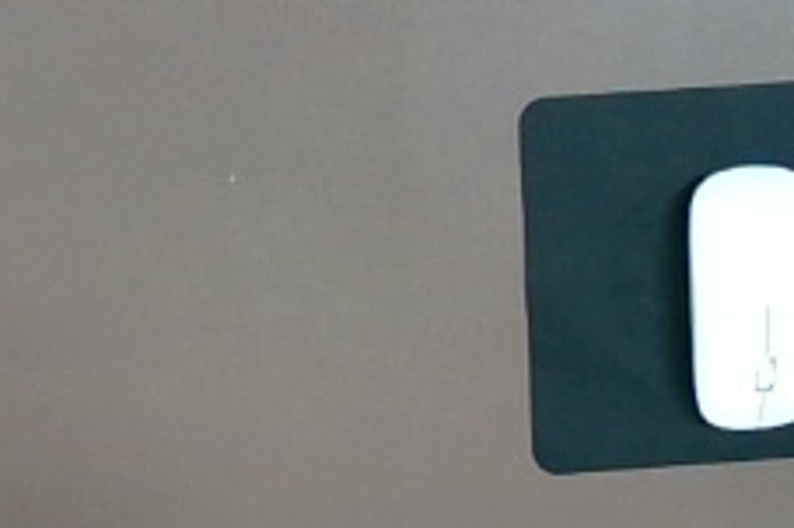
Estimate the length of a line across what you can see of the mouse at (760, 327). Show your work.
Real size: about 11.1 cm
Opposite edges: (760, 166), (760, 428)
Size in pixels = 428 - 166 = 262 px
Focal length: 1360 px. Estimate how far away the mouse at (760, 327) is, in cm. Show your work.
Distance = focal length * real size / size in pixels = 1360 * 11.1 / 262 = 57.6 cm
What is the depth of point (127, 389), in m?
0.58
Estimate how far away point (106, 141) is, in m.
0.56
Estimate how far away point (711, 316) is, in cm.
56.9
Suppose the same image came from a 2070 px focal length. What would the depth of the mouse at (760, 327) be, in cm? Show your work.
Distance = focal length * real size / size in pixels = 2070 * 11.1 / 262 = 87.7 cm
